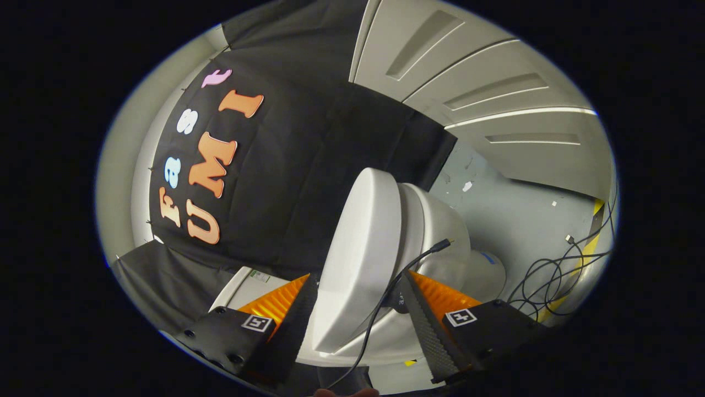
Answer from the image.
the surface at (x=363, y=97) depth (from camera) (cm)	91.3
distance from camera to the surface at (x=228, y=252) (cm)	111.4
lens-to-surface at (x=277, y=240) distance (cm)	115.6
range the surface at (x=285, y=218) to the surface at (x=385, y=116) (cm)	97.5
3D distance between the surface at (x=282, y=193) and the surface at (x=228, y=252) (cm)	76.3
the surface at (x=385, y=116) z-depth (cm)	97.6
